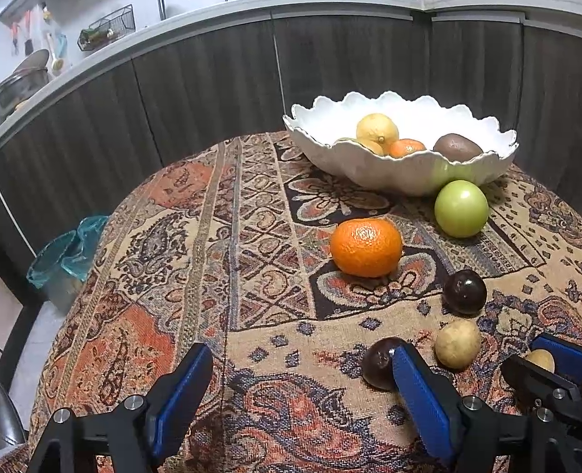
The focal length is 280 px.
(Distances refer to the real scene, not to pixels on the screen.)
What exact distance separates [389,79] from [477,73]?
0.285 m

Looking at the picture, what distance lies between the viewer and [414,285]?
174mm

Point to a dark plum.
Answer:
(378, 363)

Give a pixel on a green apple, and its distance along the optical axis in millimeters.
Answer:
(461, 208), 187 millimeters

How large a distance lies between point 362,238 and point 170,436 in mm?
146

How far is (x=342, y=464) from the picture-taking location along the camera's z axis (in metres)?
0.092

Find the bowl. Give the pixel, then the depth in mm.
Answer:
[400, 173], 215 mm

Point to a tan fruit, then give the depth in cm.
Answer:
[458, 343], 11.4 cm

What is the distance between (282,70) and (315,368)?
0.754 metres

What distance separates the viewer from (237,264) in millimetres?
210

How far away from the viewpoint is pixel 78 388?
0.130 m

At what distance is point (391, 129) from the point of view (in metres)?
0.299

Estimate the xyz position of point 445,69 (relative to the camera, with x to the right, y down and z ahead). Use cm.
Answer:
(40.6, -47.4, 57.7)

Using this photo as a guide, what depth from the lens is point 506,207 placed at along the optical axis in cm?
23.3

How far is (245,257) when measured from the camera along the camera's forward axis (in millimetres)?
215

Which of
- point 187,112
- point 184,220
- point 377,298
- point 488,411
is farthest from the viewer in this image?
point 187,112

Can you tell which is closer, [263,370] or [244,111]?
[263,370]

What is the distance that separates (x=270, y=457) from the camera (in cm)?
9.8

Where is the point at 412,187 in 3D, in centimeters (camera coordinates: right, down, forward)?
(10.4, -4.5, 22.5)

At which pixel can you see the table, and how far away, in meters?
(196, 282), 0.200 meters

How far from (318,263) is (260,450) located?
0.439ft

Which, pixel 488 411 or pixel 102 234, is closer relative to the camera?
pixel 488 411
